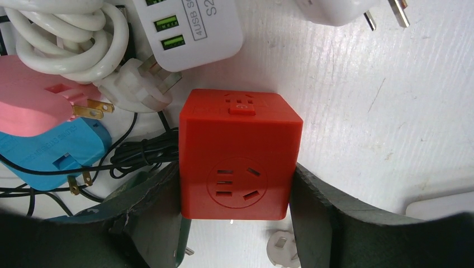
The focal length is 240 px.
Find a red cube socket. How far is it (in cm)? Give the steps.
Position in the image: (237, 151)
Opposite edges: (179, 153), (297, 155)
Size in the image = √((297 − 179)² + (155 − 153)²) = 118 px
Actual size ≈ 5.6 cm
Depth = focal length × actual size ÷ size in the image = 240 × 5.6 ÷ 118 = 11.4 cm
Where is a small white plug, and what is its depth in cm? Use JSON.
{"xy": [282, 245], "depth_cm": 21.0}
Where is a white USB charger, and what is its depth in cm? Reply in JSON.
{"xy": [187, 28], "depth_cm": 11.9}
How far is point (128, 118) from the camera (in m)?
0.178
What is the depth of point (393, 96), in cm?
15.7
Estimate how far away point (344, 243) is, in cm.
6.5
